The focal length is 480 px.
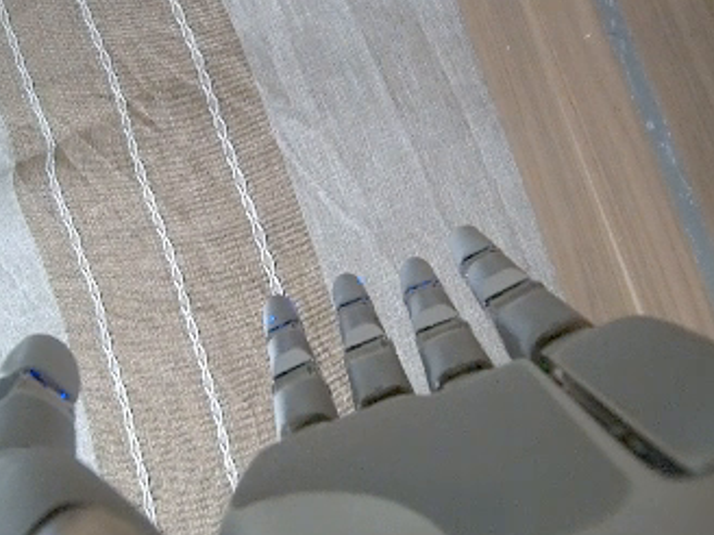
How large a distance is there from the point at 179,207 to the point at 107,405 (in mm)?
233

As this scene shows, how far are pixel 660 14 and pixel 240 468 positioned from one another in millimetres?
502

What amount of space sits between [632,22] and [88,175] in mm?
562

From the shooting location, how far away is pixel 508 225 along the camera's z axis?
1.675 feet

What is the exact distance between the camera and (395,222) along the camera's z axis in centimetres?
52.4

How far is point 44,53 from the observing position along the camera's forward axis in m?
0.596

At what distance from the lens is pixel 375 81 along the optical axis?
1.753 feet

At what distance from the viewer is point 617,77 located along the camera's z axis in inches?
10.30

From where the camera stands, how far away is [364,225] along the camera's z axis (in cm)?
52.7

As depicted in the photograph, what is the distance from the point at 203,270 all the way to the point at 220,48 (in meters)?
0.241

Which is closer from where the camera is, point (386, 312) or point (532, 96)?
point (532, 96)

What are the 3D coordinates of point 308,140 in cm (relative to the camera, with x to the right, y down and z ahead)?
(-5.7, -13.0, 53.8)

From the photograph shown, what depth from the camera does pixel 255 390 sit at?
529 millimetres

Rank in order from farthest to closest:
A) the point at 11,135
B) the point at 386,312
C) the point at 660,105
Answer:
the point at 11,135 → the point at 386,312 → the point at 660,105

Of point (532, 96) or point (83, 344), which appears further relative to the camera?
point (83, 344)

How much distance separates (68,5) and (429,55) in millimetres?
460

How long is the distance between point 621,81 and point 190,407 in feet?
1.600

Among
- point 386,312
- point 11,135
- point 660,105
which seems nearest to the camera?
point 660,105

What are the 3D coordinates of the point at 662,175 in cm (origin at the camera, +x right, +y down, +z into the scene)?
(14.9, -4.2, 25.1)

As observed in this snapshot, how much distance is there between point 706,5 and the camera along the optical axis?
18.6cm

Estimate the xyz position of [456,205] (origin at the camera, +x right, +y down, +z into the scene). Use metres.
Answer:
(0.101, -0.059, 0.517)

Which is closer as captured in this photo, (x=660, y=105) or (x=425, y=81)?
(x=660, y=105)

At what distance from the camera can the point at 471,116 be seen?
1.706 feet
